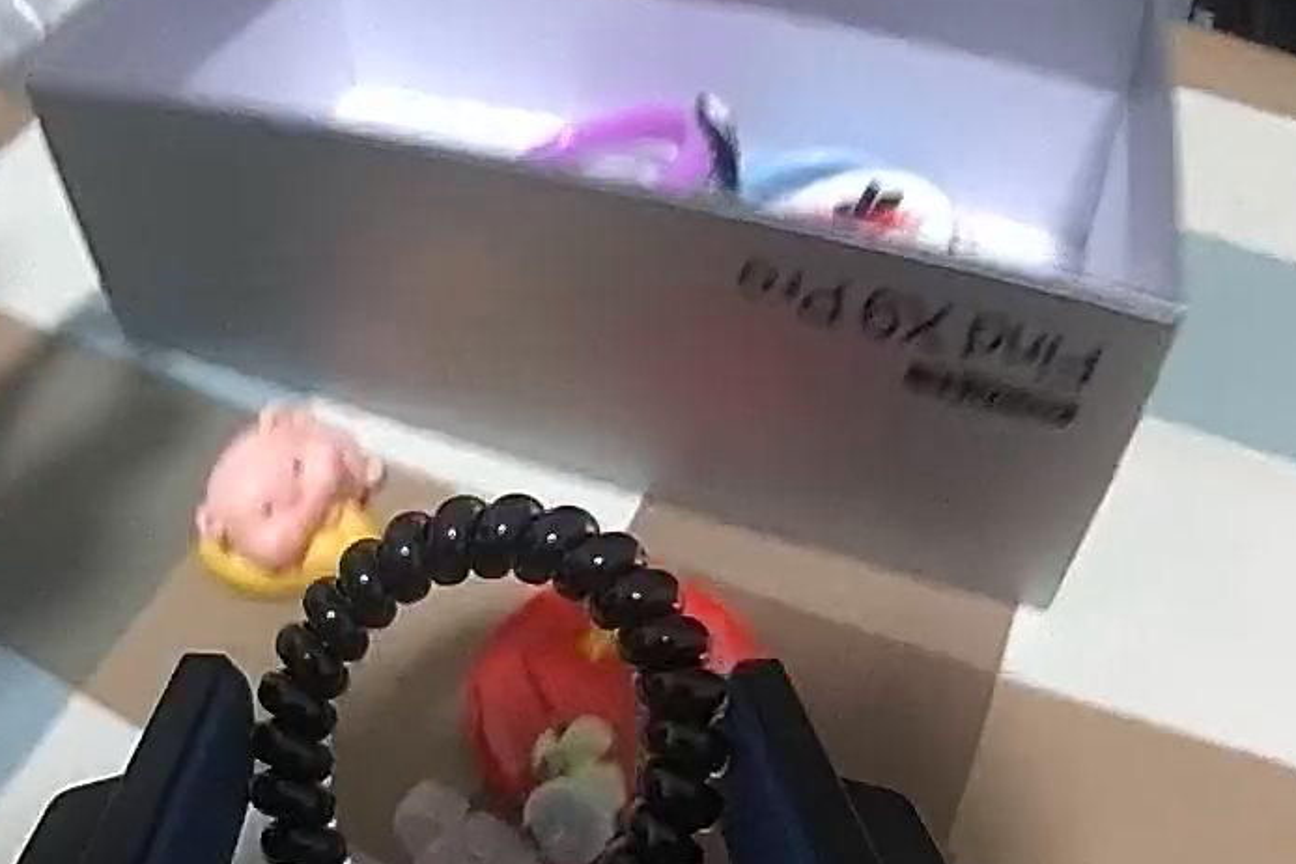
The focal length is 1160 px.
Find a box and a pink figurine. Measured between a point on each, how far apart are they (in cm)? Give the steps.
Box: at (294, 122), depth ≈ 16.0 cm
Pink figurine: at (284, 486), depth ≈ 17.0 cm
Gap in the image plane ≈ 5.3 cm
Depth gap = 17.0 - 16.0 = 1.0 cm
Distance = sqrt(gap in the image plane^2 + depth gap^2) = sqrt(5.3^2 + 1.0^2) = 5.4 cm
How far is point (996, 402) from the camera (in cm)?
13.8
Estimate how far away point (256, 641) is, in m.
0.173
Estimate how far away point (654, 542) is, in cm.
18.0
